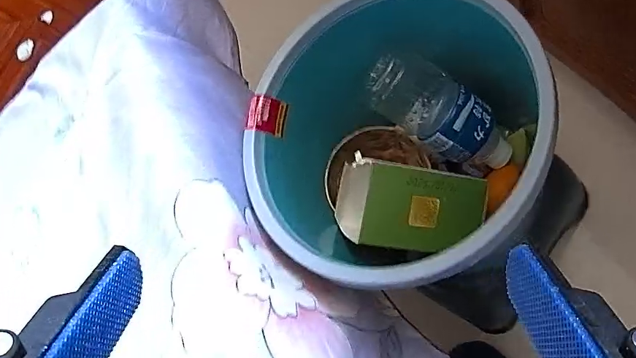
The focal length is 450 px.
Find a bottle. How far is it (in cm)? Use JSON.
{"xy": [410, 91], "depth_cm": 37.8}
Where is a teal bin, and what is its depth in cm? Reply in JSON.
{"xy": [454, 22], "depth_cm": 34.9}
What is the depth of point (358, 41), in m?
0.397
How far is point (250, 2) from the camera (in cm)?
114.4
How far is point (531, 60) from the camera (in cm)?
26.3
